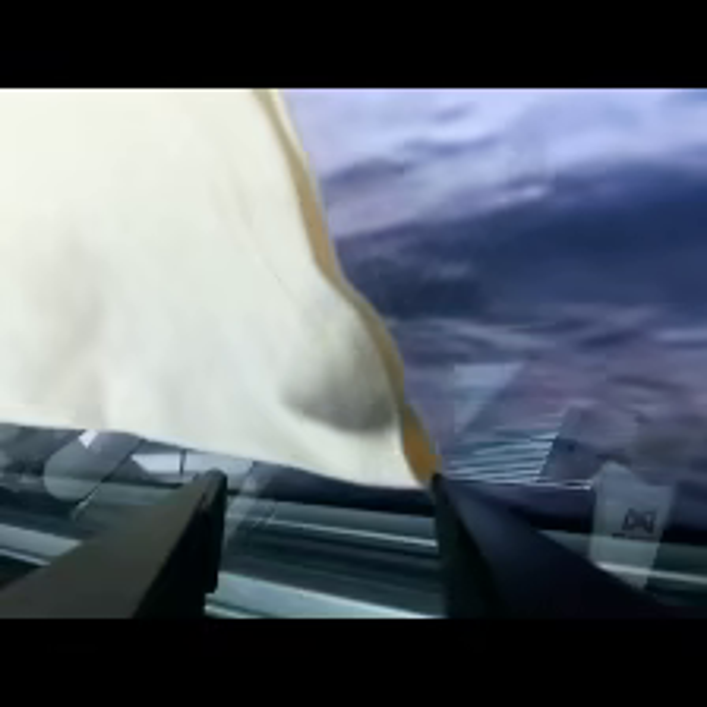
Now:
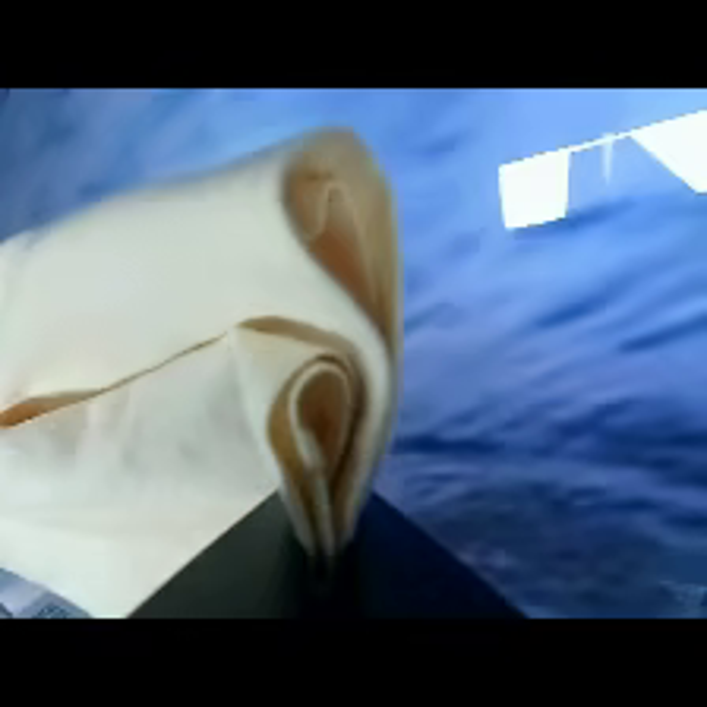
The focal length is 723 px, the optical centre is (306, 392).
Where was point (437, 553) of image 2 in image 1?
on the gripper
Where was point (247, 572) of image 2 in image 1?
on the gripper
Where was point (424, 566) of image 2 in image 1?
on the gripper
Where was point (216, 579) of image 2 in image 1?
on the gripper
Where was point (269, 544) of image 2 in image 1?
on the gripper
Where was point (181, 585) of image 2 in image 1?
on the gripper
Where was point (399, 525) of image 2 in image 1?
on the gripper
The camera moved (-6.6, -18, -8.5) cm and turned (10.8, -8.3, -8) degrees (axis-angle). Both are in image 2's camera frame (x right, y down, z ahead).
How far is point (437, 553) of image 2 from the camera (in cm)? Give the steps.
Match in image 1: it moves with the camera, so can't triangulate
Depth ≈ 11.9 cm
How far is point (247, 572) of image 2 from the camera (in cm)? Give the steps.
Match in image 1: it moves with the camera, so can't triangulate
Depth ≈ 11.2 cm
